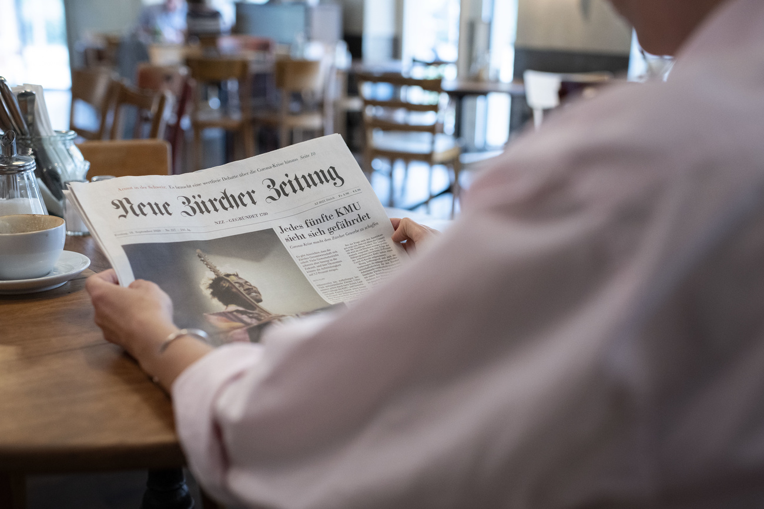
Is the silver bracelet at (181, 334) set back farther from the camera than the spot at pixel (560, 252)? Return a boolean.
True

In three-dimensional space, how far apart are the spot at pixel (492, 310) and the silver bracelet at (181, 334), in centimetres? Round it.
Looks like 39 cm.

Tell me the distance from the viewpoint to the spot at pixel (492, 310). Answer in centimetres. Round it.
107 cm, roughly.

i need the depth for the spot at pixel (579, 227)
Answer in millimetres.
1063 mm from the camera.

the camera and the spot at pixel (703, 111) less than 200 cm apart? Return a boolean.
True

